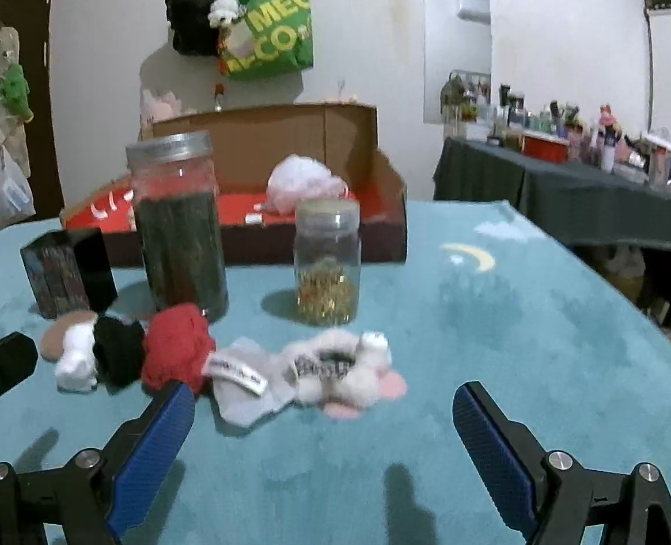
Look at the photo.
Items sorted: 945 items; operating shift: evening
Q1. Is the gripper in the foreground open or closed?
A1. The gripper is open.

Q2. how much behind pixel column 328, row 139 is pixel column 114, row 170
A rough figure will do.
A2. 0.88 m

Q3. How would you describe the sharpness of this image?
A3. Somewhat soft and grainy

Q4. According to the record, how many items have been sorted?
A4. 945 items

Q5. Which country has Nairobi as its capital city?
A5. Nairobi is the capital city of Kenya.

Q6. What is the distance between the camera and pixel column 122, row 126? A rough figure will do.
A6. 1.30 m

Q7. Let me know whether the spot at pixel column 304, row 181 is farther from the camera than 0.26 m. True or false?
A7. True

Q8. From where this photo was taken, how far away is pixel column 427, row 79? A rough figure will do.
A8. 1.25 m

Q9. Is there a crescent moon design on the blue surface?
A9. Yes, a crescent moon design is visible on the blue surface.

